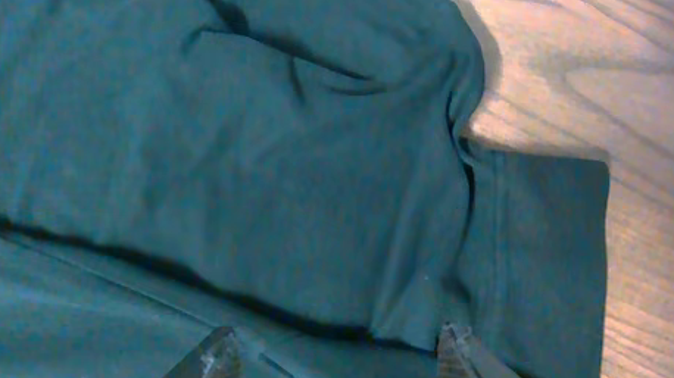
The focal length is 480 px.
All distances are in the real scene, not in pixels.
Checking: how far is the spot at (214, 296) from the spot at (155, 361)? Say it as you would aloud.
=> six centimetres
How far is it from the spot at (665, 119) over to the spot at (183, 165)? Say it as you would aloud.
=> thirty-one centimetres
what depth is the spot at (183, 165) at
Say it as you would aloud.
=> thirty-three centimetres
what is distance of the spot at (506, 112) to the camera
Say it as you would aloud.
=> thirty-one centimetres
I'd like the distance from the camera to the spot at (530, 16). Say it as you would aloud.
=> thirty-two centimetres
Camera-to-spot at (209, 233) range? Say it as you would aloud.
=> thirty-two centimetres
